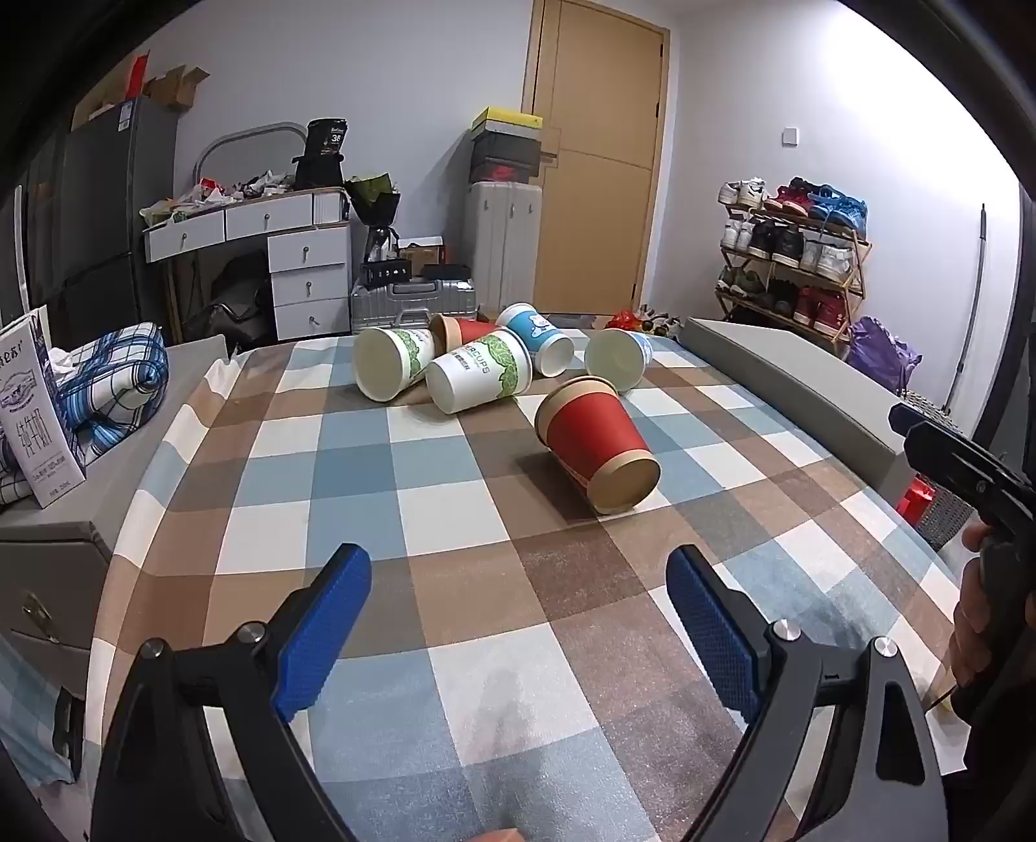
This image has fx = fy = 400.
The red paper cup located at [593, 443]: how long in cm? Leave out the unit. 10.0
Does the red paper cup located at [593, 443] have a width larger than 3.1 cm? Yes.
Say the depth of the checked tablecloth located at [454, 583]. (in cm) Leave out the unit. 20.9
From the camera's point of view, which is nearer: the red paper cup located at [593, 443] or the shoe rack located at [801, 278]? red paper cup
Compute the norm of the vector from the checked tablecloth located at [454, 583] to the shoe rack located at [801, 278]. (in cm) Leave out the unit. 169.6
